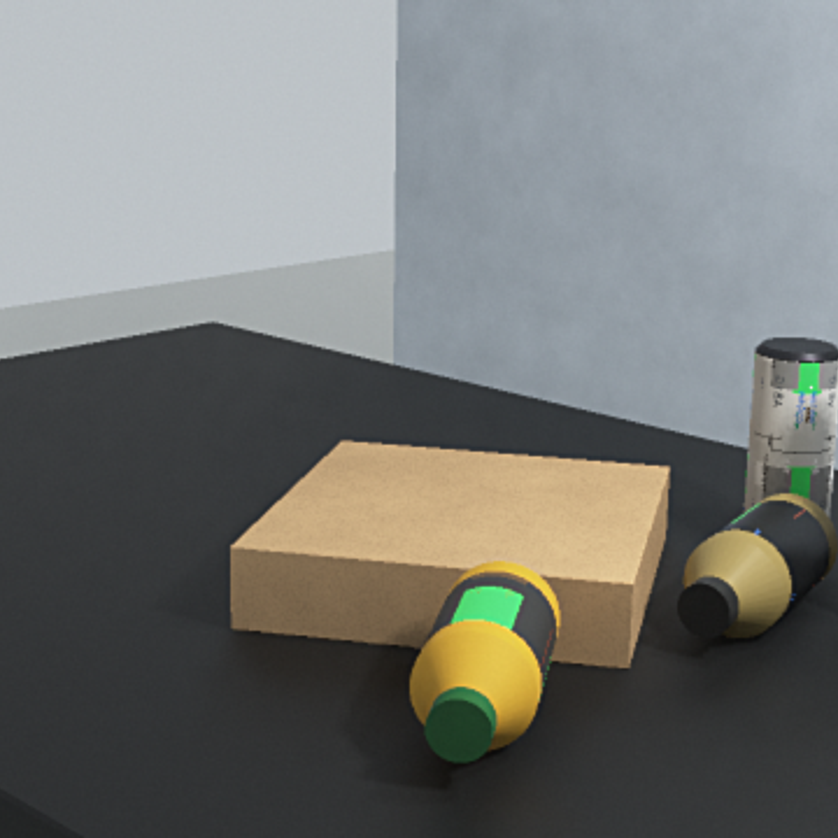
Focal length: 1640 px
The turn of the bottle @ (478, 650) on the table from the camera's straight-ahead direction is 11 deg.
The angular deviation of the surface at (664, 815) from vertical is 90 deg.
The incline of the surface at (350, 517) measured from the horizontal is 0 deg.
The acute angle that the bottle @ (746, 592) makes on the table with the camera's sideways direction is 58 deg.
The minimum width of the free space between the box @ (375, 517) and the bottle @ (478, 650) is 1.5 centimeters.
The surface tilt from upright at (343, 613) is 0 deg.
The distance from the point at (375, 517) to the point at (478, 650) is 20.8 centimeters.
